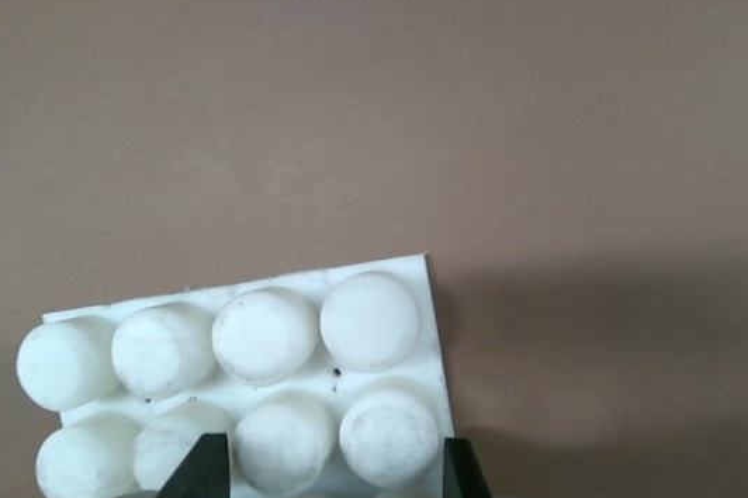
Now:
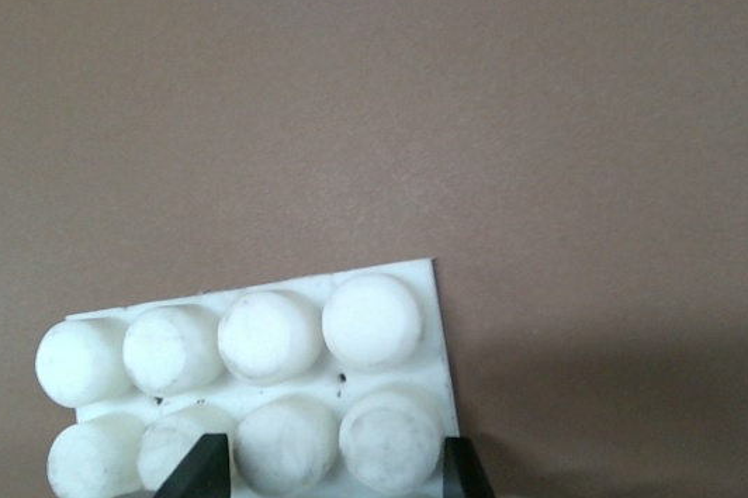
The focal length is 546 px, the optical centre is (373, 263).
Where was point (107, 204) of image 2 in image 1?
out of view
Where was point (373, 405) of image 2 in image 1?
moved
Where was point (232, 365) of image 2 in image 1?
moved
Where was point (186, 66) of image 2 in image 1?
out of view
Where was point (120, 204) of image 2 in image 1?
out of view
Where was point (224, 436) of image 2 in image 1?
moved
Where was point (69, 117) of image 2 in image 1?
out of view
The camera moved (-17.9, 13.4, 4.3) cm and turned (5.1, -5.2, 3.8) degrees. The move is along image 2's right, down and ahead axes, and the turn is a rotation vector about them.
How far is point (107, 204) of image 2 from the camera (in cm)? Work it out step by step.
In image 1: out of view, so can't triangulate
Depth by eye ≈ 19.4 cm
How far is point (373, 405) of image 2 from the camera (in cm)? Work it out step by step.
In image 1: it moved, so can't triangulate
Depth by eye ≈ 14.7 cm
